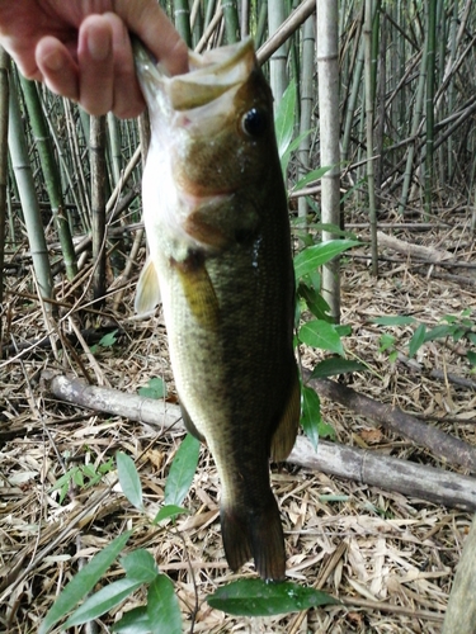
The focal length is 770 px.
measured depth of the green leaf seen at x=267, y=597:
23.6 inches
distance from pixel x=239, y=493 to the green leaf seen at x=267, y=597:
3.7 inches
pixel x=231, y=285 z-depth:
20.6 inches
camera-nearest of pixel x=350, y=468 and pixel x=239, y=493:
pixel x=239, y=493
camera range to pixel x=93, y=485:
32.8 inches
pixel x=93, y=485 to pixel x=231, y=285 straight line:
15.8 inches
